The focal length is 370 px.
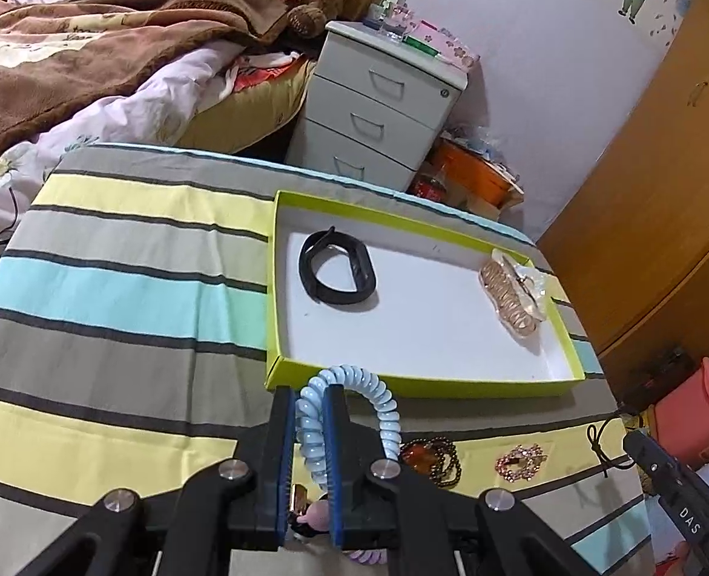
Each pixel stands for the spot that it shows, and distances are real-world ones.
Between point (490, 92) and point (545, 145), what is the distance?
297 millimetres

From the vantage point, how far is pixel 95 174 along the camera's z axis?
0.824 ft

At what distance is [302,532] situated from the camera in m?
0.153

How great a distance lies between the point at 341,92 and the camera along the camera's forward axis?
926 mm

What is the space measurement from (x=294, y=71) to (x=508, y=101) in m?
0.807

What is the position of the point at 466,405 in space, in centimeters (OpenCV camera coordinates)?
(8.3, 8.3, 25.3)

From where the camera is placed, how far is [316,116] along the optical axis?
0.992m

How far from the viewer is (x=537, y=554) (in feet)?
0.162

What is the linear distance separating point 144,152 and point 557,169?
1464 millimetres

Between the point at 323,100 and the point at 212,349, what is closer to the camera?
the point at 212,349

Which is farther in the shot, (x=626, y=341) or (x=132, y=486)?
(x=626, y=341)

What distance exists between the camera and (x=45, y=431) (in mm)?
128

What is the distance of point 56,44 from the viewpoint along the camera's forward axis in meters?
0.545

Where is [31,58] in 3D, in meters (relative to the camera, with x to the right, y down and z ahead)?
(-0.654, -0.505, 0.443)

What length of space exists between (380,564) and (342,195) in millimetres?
312

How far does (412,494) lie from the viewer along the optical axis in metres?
0.068

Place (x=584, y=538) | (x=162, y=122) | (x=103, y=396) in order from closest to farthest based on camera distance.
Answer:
(x=103, y=396) < (x=584, y=538) < (x=162, y=122)

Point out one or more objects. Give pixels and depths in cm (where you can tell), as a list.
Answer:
- pale blue spiral hair tie (387, 407)
- black band (336, 274)
- green box (418, 387): 21.8 cm
- gold clear-cased bracelet (512, 296)
